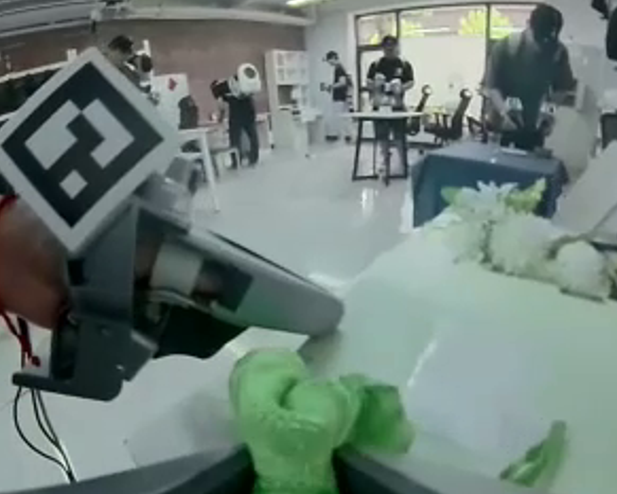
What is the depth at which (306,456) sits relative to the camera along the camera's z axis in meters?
0.085

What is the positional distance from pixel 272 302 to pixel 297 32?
21.492 ft

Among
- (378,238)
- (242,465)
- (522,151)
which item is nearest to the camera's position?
(242,465)

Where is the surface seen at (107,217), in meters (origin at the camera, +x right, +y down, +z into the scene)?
(-0.076, -0.013, 0.109)

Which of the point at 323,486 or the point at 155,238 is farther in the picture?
the point at 155,238

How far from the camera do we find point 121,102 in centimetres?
10.7

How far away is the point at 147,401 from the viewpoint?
1111 mm

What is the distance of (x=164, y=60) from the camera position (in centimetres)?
399.7

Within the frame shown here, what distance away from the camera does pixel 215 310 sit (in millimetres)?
144

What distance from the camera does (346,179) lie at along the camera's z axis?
11.985 feet

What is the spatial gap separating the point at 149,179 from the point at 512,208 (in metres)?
0.312

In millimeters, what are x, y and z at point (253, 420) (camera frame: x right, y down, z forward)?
(-17, 54, 89)

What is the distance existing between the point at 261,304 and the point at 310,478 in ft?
0.273

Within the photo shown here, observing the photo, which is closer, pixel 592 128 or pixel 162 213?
pixel 162 213

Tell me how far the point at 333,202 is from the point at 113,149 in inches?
114.23

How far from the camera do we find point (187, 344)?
0.195 metres

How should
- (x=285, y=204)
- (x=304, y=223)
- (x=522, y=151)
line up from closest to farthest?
(x=522, y=151), (x=304, y=223), (x=285, y=204)

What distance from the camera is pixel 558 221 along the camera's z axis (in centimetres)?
77.2

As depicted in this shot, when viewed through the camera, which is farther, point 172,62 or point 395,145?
point 172,62

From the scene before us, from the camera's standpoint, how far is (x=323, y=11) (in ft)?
16.365

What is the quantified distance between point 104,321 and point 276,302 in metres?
0.081

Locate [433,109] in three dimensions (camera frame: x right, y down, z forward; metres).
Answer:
(2.014, -2.282, 4.862)

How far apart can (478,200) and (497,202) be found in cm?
2.1
